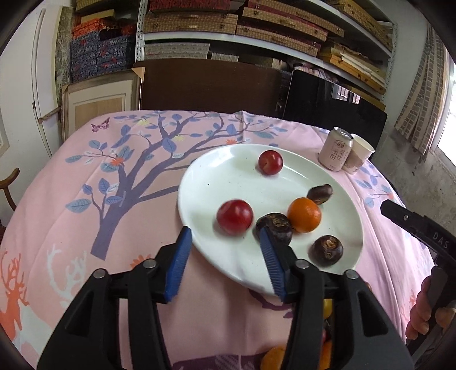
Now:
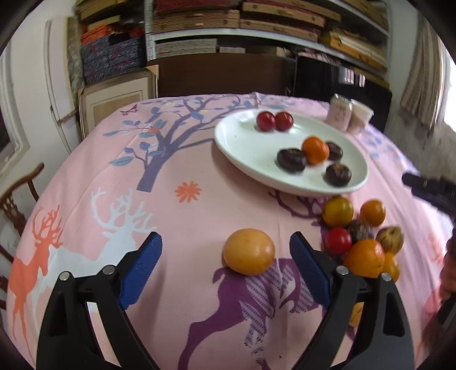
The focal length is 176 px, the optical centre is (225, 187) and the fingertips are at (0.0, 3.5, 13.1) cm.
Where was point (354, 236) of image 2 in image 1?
[328, 332]
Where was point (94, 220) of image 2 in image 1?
[51, 286]
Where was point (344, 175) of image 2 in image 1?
[334, 255]
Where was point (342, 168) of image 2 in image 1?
[333, 245]
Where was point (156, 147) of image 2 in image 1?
[115, 190]
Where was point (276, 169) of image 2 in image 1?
[253, 245]
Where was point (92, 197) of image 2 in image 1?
[47, 256]
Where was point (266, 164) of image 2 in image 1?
[242, 235]
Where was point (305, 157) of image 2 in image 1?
[291, 228]
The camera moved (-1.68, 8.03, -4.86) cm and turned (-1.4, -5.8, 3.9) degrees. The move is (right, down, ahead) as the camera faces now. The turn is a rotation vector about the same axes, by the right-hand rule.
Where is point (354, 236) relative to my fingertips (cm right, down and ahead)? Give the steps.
In image 1: (328, 332)
Lens distortion: too large to triangulate
Depth ≈ 14.7 cm
Right of the camera ≈ 13.9 cm
Down from the camera ≈ 5.3 cm
From the fingertips = (right, down, depth) - fingertips = (13.9, 5.3, 14.7) - (0.0, 3.5, 13.1) = (13.9, 1.8, 1.6) cm
Between the fingers? no
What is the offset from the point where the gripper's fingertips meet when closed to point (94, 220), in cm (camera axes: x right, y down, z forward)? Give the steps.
In image 1: (51, 286)
Lens distortion: too large to triangulate
Depth ≈ 16.5 cm
Right of the camera ≈ -15.7 cm
Down from the camera ≈ 3.9 cm
From the fingertips = (right, down, depth) - fingertips = (-15.7, 3.9, 16.5) - (0.0, 3.5, 13.1) = (-15.7, 0.4, 3.4) cm
Between the fingers? no
